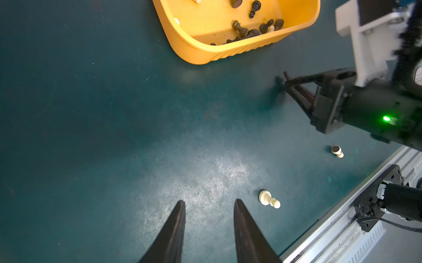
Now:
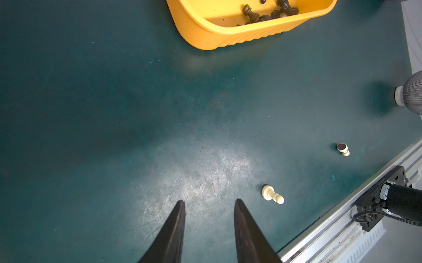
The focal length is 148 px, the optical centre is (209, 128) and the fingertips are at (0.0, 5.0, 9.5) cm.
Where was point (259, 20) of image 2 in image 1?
[248, 34]
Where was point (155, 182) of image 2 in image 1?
[154, 192]
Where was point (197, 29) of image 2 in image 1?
[188, 48]
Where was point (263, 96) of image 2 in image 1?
[255, 105]
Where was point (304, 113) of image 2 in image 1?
[296, 119]
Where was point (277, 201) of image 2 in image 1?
[274, 205]
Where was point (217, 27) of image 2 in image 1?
[207, 46]
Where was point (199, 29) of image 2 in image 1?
[190, 48]
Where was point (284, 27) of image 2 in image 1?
[272, 40]
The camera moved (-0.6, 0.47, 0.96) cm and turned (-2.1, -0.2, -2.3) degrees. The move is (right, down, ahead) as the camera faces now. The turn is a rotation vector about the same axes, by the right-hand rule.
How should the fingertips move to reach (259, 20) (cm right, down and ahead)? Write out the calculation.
Same point in image 1: (248, 34)
Lens distortion: small
With the camera's turn undone = (248, 34) rotated by (2.1, 0.2, 2.3) degrees = (253, 28)
Shift in y = 28 - 20 = 8 px, too small to triangulate
Estimated depth ≈ 21.4 cm
Right of the camera ≈ 7.3 cm
Down from the camera ≈ -14.7 cm
From the fingertips = (right, down, depth) - fingertips = (7.3, -14.7, 21.4) - (0.0, 5.0, 9.5) = (7.3, -19.7, 11.9) cm
Between the fingers? no
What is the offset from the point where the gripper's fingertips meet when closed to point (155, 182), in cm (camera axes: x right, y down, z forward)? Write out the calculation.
Same point in image 1: (154, 192)
Lens distortion: small
With the camera's turn undone = (154, 192) rotated by (2.1, 0.2, 2.3) degrees = (153, 183)
Shift in x = 153 - 155 = -2 px, too small to triangulate
Estimated depth ≈ 18.1 cm
Right of the camera ≈ -6.7 cm
Down from the camera ≈ 6.2 cm
From the fingertips = (right, down, depth) - fingertips = (-6.7, 6.2, 18.1) - (0.0, 5.0, 9.5) = (-6.7, 1.2, 8.6) cm
Between the fingers? no
